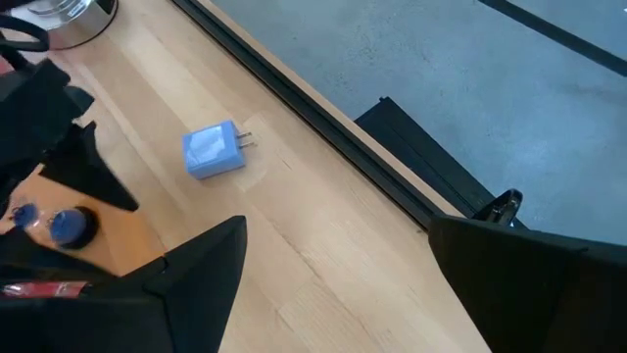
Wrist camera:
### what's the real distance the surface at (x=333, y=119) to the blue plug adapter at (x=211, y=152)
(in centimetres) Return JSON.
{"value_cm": 13.0}

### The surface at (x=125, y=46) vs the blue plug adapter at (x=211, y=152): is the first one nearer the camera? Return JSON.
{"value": false}

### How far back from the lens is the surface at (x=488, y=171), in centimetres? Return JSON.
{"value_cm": 115.6}

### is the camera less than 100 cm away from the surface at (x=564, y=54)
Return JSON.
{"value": false}

